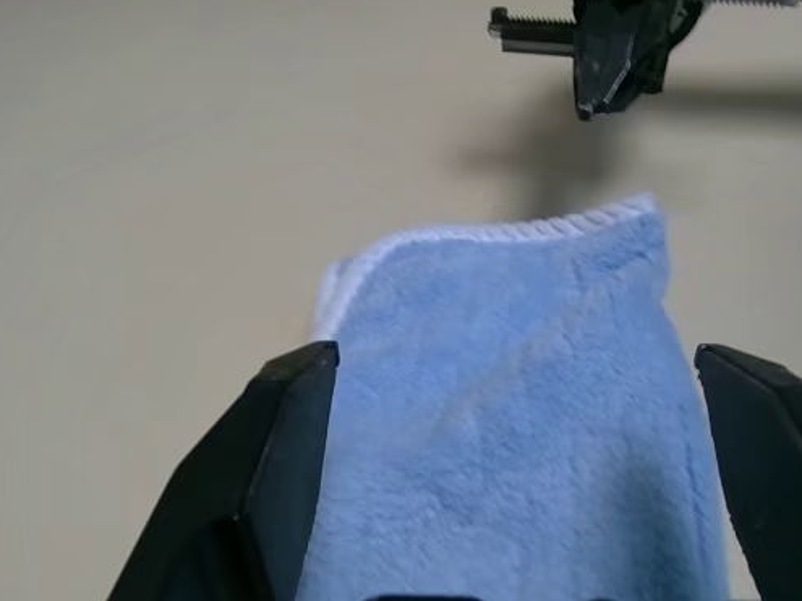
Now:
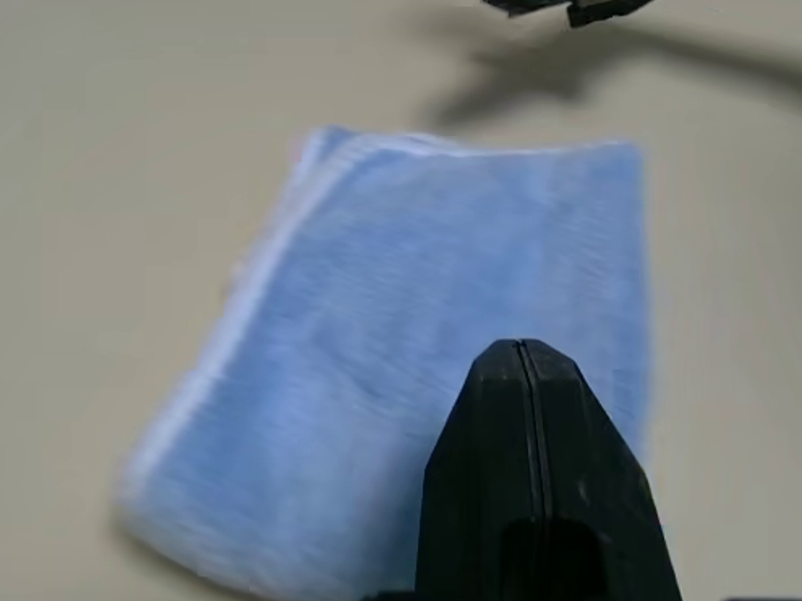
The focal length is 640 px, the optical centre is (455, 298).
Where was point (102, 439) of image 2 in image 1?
out of view
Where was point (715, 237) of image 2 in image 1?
[759, 344]
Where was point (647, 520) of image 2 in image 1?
on the gripper
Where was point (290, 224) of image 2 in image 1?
hidden
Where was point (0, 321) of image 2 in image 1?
[35, 600]
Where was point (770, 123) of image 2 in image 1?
[790, 184]
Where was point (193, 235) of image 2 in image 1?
hidden
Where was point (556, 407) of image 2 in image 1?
on the gripper
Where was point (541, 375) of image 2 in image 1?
on the gripper
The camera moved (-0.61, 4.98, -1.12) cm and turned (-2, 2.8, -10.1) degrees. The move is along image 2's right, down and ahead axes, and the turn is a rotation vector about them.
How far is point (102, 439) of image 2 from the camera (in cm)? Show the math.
Same point in image 1: out of view, so can't triangulate
Estimated depth ≈ 16.2 cm
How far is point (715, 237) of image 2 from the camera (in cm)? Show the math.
Same point in image 1: (759, 344)
Lens distortion: small
With the camera's turn undone = (759, 344) rotated by (2, -2.8, 10.1) degrees = (710, 370)
Parallax in y = 370 - 237 = 133 px
Pixels from centre = 370 - 298 = 72 px
Depth = (focal length * move down - pixels from centre * move ahead) / parallax = (640 * 4.98 - 72 * (-1.12)) / 133 = (3187.2 - (-80.64)) / 133 = 3267.84 / 133 = 24.6 cm
